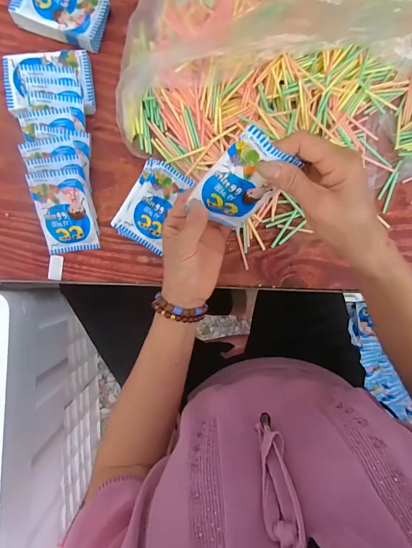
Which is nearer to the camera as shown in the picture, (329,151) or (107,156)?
(329,151)

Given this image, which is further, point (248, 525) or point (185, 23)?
point (185, 23)

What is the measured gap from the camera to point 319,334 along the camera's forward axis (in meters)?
0.58

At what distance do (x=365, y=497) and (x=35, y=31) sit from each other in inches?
23.45

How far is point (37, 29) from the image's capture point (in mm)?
410

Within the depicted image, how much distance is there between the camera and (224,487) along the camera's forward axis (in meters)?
0.22

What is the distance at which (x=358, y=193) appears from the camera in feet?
0.81

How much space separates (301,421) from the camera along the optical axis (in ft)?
0.89

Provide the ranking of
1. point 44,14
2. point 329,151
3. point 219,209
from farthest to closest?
point 44,14, point 219,209, point 329,151

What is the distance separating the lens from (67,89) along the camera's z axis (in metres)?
0.39

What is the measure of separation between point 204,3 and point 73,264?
35.6 cm

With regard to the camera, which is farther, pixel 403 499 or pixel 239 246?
pixel 239 246

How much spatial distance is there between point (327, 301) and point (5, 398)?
531 mm

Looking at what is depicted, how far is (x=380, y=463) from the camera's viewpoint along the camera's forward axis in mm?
213

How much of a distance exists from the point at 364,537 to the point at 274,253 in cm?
31.5

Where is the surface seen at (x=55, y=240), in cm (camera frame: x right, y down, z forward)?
(-20.0, -4.4, 42.0)

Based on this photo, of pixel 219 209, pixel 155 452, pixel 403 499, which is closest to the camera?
pixel 403 499

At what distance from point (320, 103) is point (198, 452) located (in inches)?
17.47

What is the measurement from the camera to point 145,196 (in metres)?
0.41

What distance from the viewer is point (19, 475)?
1.475 feet

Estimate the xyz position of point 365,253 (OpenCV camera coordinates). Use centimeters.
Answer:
(13.1, -1.7, 26.1)

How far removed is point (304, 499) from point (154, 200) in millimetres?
346

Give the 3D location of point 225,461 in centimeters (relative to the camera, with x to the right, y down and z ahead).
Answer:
(1.5, 14.1, 23.9)
